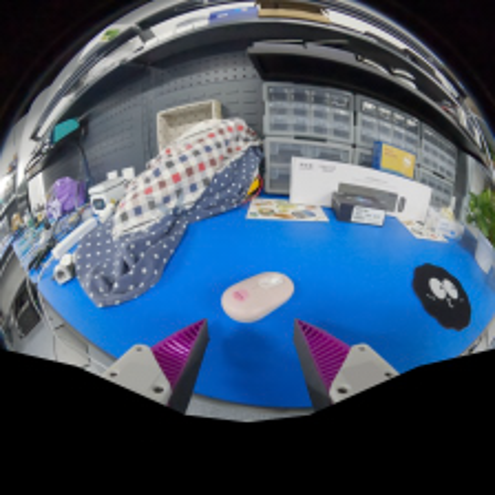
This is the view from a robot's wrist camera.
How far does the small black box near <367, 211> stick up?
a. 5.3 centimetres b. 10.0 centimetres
a
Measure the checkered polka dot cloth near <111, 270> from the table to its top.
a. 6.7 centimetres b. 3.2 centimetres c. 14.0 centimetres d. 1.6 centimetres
c
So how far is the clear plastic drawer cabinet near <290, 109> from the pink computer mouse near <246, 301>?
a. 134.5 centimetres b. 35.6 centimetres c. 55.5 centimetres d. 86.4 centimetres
c
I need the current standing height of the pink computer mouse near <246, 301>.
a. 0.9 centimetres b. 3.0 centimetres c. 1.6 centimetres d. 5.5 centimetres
b
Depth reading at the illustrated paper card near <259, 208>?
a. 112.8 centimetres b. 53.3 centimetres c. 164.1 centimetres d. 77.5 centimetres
b
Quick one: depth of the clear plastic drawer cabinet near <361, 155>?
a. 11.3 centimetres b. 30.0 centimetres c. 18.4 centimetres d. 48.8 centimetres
d
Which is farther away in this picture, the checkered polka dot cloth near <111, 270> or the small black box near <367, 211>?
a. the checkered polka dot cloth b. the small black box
b
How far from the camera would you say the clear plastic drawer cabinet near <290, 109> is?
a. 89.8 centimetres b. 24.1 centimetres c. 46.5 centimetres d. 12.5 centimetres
c
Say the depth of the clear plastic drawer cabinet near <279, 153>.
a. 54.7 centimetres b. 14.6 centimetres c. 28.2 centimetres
a
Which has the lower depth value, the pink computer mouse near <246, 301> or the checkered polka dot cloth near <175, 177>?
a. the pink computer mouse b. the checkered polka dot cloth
a
